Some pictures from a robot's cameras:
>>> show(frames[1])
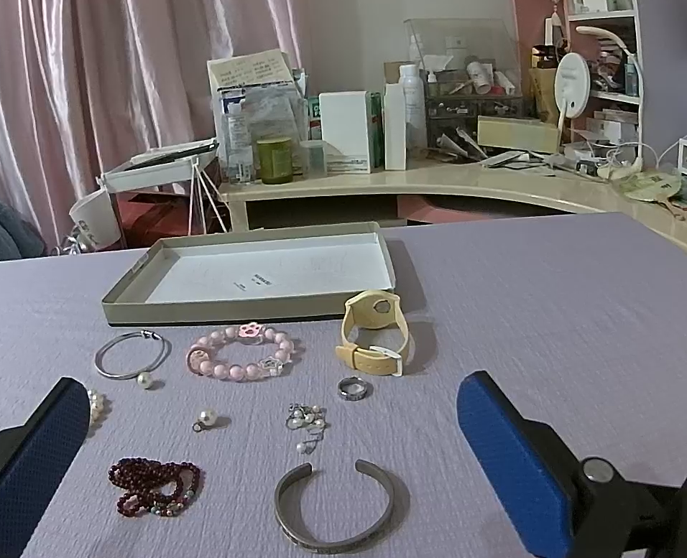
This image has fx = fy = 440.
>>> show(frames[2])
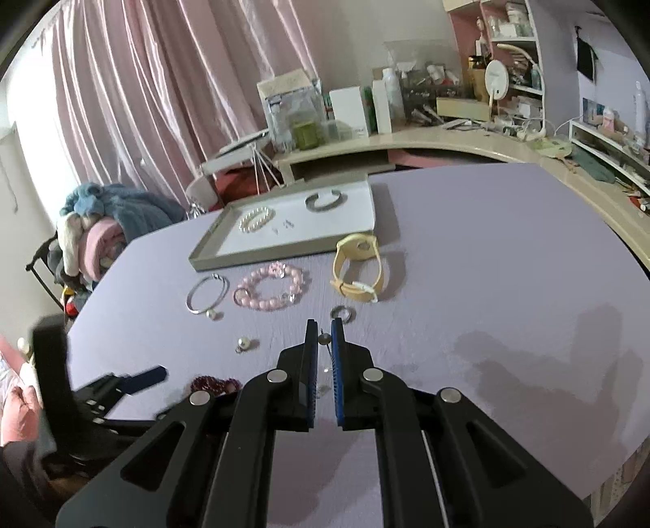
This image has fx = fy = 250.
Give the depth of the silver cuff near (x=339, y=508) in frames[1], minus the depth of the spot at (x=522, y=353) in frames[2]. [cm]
6.8 centimeters
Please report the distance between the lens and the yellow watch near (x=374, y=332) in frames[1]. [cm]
39.2 centimeters
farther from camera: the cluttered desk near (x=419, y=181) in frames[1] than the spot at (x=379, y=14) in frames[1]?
nope
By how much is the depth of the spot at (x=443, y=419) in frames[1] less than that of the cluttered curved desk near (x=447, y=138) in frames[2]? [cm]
35.9 centimeters
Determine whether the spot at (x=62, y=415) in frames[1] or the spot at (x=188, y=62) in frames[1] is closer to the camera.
the spot at (x=62, y=415) in frames[1]
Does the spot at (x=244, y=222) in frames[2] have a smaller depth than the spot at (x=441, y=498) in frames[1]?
nope
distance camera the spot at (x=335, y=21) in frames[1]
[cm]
112.5 centimeters
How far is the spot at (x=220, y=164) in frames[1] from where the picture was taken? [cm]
96.1 centimeters
